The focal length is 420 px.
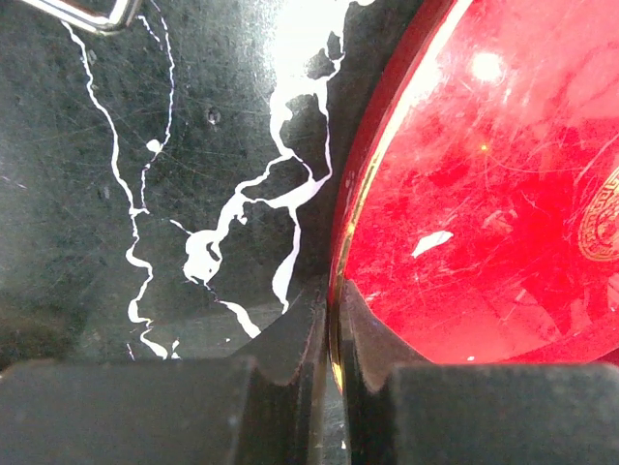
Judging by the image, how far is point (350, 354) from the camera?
81 millimetres

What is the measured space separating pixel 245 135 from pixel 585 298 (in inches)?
7.35

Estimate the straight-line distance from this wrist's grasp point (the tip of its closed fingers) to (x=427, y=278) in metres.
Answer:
0.038

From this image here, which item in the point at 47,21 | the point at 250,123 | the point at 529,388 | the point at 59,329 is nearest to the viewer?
the point at 529,388

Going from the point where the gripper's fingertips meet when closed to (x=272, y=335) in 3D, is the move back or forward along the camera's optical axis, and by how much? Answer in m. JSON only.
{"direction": "back", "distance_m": 0.057}

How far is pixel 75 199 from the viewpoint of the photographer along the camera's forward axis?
0.354 ft

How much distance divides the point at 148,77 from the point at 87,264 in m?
0.057

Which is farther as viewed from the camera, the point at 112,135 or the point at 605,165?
the point at 605,165

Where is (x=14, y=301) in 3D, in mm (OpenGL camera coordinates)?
(-82, -19, -121)

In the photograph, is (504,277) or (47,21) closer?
(47,21)

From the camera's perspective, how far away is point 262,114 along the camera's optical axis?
107 mm

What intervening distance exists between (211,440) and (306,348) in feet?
0.180

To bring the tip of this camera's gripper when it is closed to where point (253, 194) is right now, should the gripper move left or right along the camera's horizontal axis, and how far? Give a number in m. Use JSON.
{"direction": "left", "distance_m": 0.024}

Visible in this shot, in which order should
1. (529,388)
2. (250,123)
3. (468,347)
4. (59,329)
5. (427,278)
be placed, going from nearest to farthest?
(529,388), (250,123), (59,329), (427,278), (468,347)

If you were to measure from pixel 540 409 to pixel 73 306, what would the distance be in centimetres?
13.1

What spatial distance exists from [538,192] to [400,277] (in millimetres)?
57

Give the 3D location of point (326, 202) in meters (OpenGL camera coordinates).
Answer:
(0.005, 0.009, -0.129)

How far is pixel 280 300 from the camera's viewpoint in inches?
5.90

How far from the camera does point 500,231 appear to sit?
151 millimetres

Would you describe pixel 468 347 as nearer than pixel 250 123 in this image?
No

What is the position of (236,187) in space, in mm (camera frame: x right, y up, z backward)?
(-20, 12, -118)

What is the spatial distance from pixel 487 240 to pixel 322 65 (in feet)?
0.300

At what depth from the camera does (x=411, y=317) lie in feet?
0.551

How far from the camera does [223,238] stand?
0.417 ft

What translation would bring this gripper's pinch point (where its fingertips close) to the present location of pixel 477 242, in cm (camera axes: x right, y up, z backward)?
(5.4, 1.5, -0.2)

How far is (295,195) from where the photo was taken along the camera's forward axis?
0.124 m

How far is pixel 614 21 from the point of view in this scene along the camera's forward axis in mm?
111
